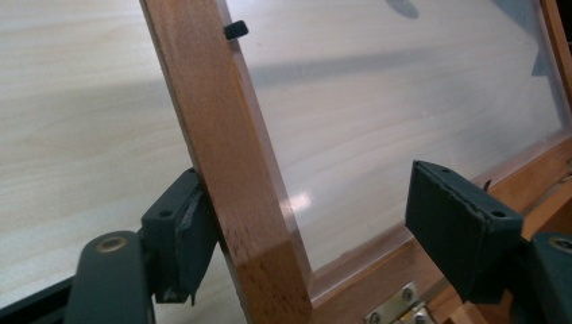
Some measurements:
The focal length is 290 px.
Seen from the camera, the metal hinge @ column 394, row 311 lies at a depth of 9 centimeters.
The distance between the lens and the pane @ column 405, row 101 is 25 centimeters.
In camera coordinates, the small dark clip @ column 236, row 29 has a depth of 8 centimeters.
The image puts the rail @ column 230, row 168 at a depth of 8 centimeters.
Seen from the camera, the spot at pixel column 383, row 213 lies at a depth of 18 centimeters.
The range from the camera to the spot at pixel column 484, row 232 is 6 centimeters.
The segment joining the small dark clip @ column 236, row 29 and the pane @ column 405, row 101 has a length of 20 centimeters.
